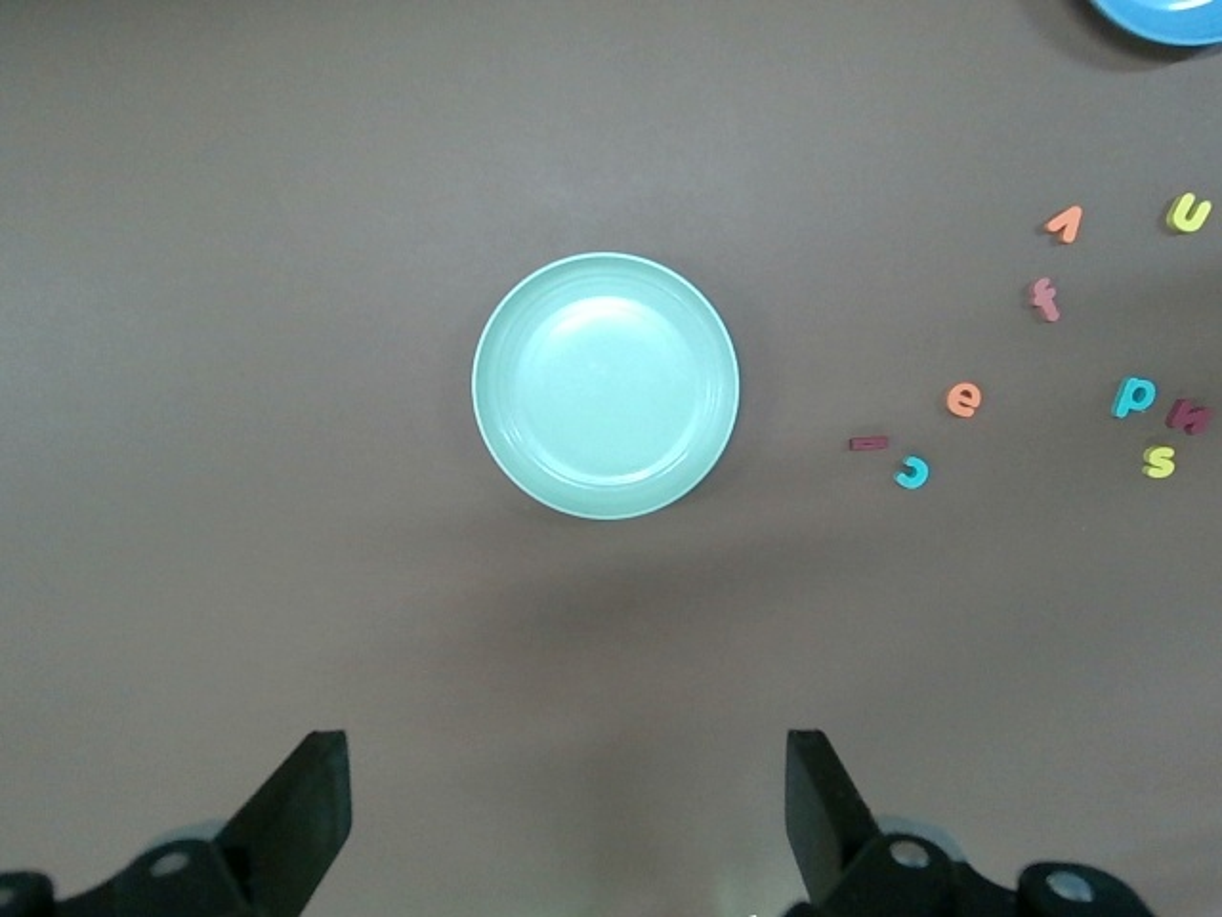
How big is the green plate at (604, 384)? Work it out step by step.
True span ≈ 19.8 cm
Edges: (472, 386), (739, 386)
Span in pixels = 739 - 472 = 267 px
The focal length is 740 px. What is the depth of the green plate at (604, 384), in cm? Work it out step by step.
Distance = focal length × true span / span in pixels = 740 × 19.8 / 267 = 54.9 cm
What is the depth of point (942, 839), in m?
0.639
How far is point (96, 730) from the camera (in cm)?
63.2
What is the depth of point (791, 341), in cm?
56.3
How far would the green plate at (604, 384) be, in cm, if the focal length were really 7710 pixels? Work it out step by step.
Distance = focal length × true span / span in pixels = 7710 × 19.8 / 267 = 571.8 cm
